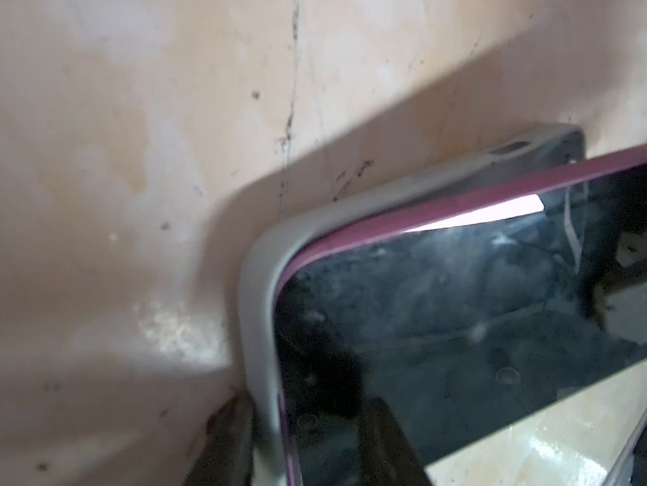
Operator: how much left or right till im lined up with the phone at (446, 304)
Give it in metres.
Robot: 0.033 m to the right.
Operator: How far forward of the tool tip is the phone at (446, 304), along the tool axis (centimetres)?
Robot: Something like 1.5 cm.
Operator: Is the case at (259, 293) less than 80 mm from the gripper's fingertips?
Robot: Yes
